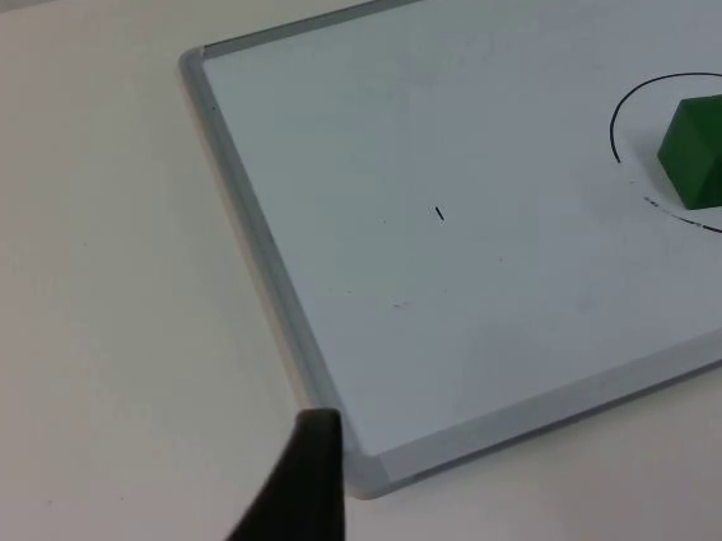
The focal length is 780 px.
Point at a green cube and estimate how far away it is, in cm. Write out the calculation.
Pixel: (689, 153)
Endpoints: (690, 99), (690, 209)
Apparent size = 209 - 99 = 110 px
Real size ≈ 6.8 cm
Depth = focal length * real size / apparent size = 780 * 6.8 / 110 = 48.2 cm
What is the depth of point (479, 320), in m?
0.456
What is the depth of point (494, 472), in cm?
40.0
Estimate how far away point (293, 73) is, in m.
0.614
